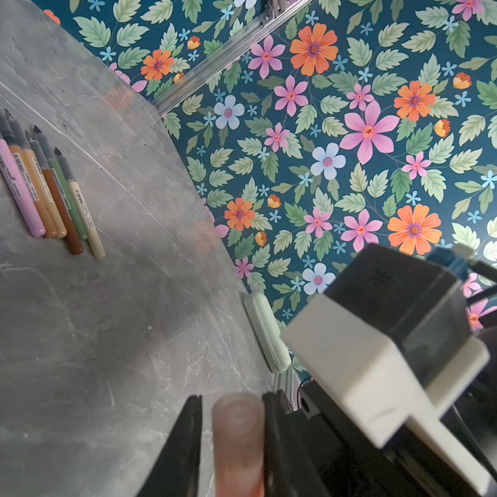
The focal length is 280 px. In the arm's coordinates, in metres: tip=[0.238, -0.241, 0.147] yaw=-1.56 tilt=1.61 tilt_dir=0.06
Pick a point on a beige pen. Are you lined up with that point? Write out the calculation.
Beige pen: at (93, 239)
Where the gripper would land, going straight down: (231, 412)
Error right in the picture ≈ -0.065 m
Error up in the picture ≈ 0.192 m
Picture right, in the arm's axes = (cos(yaw), sin(yaw)) = (cos(-1.56), sin(-1.56)) = (0.011, -1.000)
Picture up, in the arm's axes = (-sin(yaw), cos(yaw)) = (1.000, 0.011)
Move = error right × picture right + error up × picture up = -0.065 × (0.011, -1.000) + 0.192 × (1.000, 0.011) = (0.191, 0.067) m
New position = tip + move = (0.238, -0.241) + (0.191, 0.067) = (0.429, -0.174) m
Distance to move = √(0.191² + 0.067²) = 0.202 m
Lined up (within 0.02 m)? 0.202 ≥ 0.02, so no
